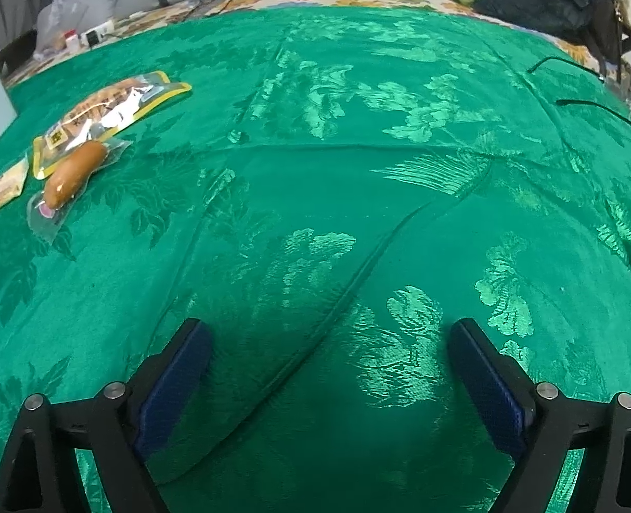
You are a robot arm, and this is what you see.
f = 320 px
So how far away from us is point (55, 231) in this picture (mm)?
Somewhere near 153 mm.
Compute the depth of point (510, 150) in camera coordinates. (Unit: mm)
Depth: 169 mm.
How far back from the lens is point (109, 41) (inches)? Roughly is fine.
Around 27 in.
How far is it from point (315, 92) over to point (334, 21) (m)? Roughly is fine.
They're about 0.21 m apart.
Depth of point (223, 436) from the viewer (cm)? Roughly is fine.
Roughly 10 cm.
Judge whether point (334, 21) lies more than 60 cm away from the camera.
no
